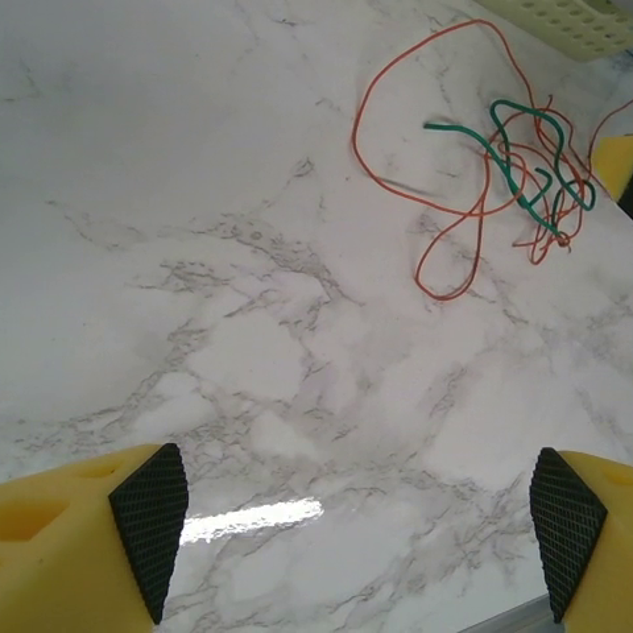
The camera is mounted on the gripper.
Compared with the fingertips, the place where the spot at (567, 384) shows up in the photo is higher.
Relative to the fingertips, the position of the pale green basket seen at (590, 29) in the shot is higher.
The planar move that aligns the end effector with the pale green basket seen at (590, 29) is 15.3 cm to the right and 7.3 cm up.
